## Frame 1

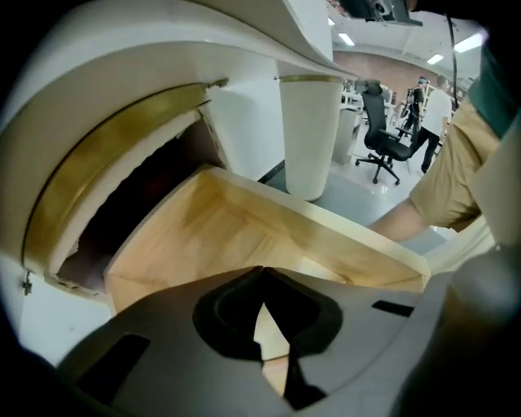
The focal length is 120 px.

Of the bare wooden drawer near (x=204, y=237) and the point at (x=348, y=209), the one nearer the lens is the bare wooden drawer near (x=204, y=237).
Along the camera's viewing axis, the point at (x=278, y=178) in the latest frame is 44.5 inches out.
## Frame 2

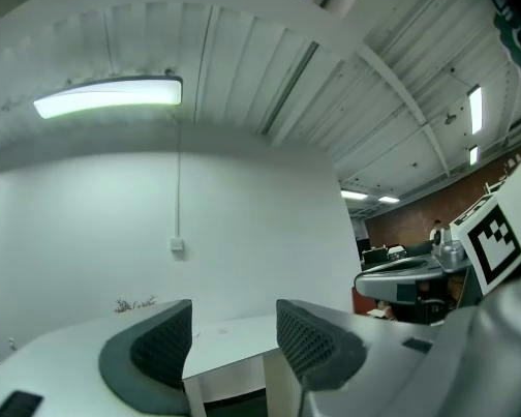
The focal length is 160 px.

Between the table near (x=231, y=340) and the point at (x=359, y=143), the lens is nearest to the table near (x=231, y=340).
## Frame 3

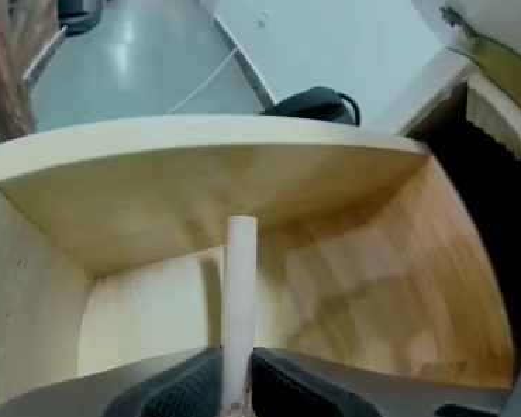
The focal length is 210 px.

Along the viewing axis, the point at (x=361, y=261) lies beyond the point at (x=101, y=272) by 3.9 inches.
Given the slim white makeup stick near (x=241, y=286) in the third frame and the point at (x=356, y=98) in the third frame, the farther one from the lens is the point at (x=356, y=98) in the third frame.
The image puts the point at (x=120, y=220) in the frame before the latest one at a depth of 34.7 inches.
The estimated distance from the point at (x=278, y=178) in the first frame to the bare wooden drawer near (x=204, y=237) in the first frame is 39.9 inches.
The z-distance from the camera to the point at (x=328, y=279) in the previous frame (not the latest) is 57.0 inches.
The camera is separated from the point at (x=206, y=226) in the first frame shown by 8.1 inches.
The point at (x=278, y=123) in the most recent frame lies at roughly 3.2 inches from the camera.
